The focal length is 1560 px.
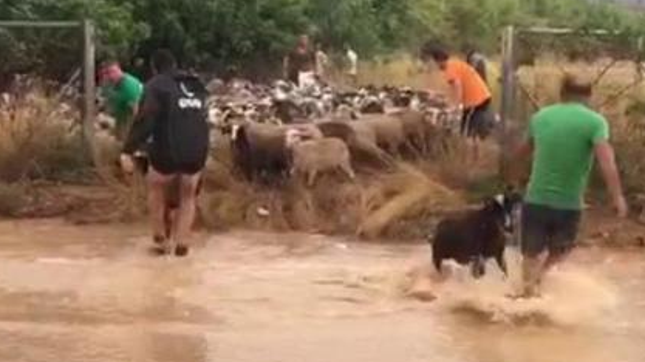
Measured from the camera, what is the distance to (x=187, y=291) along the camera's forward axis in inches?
437

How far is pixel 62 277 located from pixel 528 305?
11.6ft

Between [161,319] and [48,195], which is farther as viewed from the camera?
[48,195]

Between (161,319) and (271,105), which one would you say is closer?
(161,319)

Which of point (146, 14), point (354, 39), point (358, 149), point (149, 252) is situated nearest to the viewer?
point (149, 252)

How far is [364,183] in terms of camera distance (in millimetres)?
14421

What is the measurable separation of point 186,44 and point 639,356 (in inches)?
522

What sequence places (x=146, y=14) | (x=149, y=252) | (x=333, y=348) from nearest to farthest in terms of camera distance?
(x=333, y=348), (x=149, y=252), (x=146, y=14)

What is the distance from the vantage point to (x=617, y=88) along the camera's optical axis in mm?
14840

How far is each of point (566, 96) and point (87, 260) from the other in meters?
4.31

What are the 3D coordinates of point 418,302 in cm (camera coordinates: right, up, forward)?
(66, -83, 1076)

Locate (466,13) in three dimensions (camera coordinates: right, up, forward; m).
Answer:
(3.54, 4.13, 38.69)

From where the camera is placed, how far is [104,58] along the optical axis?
742 inches

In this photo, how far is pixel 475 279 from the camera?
11.1m

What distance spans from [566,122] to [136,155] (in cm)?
456

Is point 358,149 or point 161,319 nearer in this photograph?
point 161,319

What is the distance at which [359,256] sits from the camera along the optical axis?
12.8m

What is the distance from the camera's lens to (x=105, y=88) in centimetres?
1608

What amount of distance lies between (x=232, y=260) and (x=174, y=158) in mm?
939

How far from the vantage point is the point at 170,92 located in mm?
12069

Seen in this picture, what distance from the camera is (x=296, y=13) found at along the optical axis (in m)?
23.1

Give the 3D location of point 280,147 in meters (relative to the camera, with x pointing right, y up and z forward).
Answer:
(-0.39, 0.31, 14.49)

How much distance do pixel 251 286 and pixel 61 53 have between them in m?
7.66
